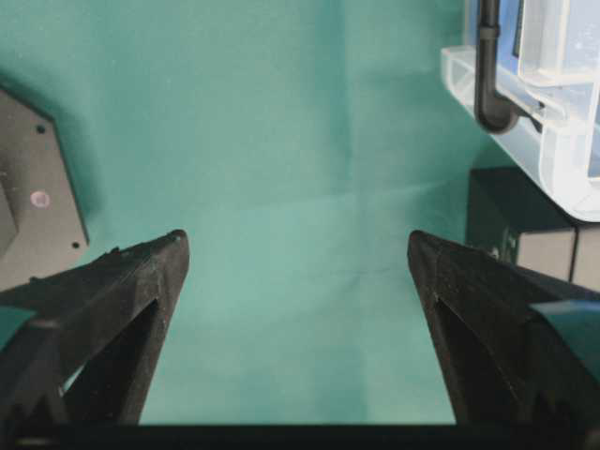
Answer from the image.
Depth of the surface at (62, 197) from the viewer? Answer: It's about 36.8 centimetres away.
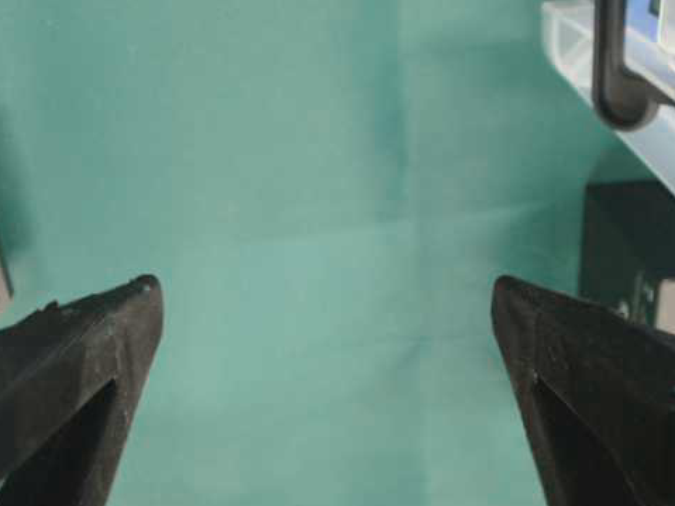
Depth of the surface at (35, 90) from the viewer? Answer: It's about 36.0 centimetres away.
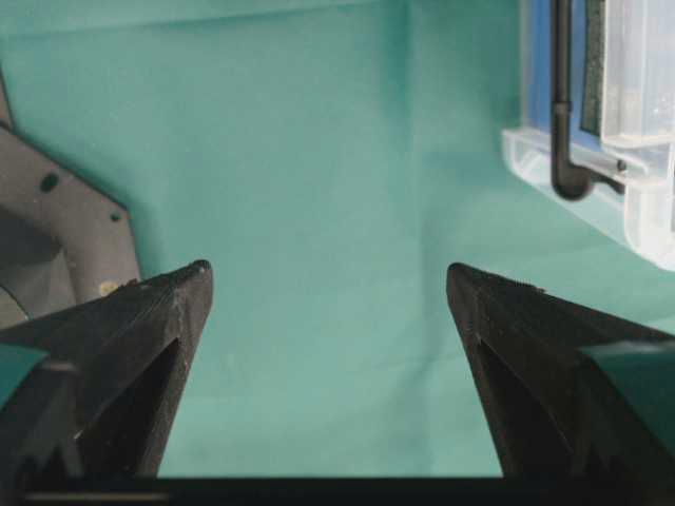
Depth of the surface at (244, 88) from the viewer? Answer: It's about 39.2 centimetres away.
